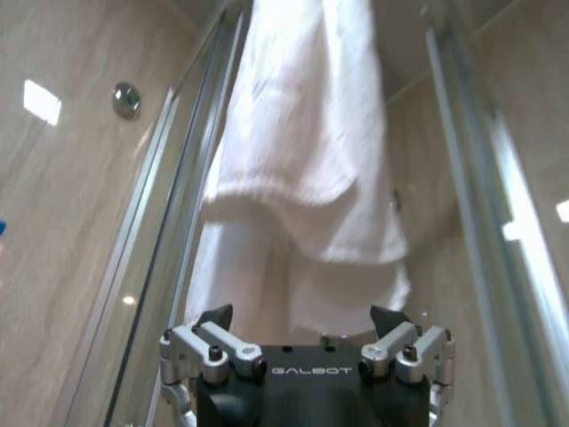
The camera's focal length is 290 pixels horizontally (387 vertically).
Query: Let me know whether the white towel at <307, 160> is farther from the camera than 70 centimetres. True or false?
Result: false
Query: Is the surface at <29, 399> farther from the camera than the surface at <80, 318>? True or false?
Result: false
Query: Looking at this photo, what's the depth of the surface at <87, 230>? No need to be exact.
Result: 84 centimetres
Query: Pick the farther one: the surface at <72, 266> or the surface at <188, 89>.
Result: the surface at <188, 89>
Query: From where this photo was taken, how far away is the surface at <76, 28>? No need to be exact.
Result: 97 centimetres
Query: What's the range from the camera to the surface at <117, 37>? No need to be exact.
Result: 106 centimetres
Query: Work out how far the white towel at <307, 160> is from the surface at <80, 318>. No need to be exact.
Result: 75 centimetres
